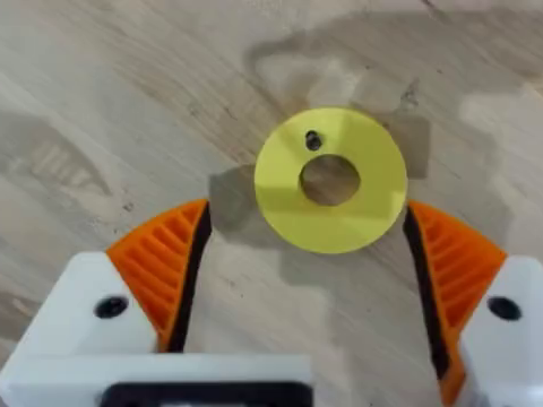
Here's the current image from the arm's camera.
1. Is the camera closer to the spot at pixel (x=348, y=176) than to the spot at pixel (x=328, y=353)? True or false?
true
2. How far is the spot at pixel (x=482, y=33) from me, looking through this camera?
In camera coordinates, the spot at pixel (x=482, y=33) has a depth of 22.0cm.
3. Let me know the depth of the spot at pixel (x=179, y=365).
Seen from the camera, the spot at pixel (x=179, y=365) lies at a depth of 11.4cm.
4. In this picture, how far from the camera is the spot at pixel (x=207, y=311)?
The camera sees the spot at pixel (x=207, y=311) at a depth of 30.5cm.
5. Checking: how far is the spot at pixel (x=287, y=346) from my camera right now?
Along the camera's viewing axis, the spot at pixel (x=287, y=346) is 30.3cm out.
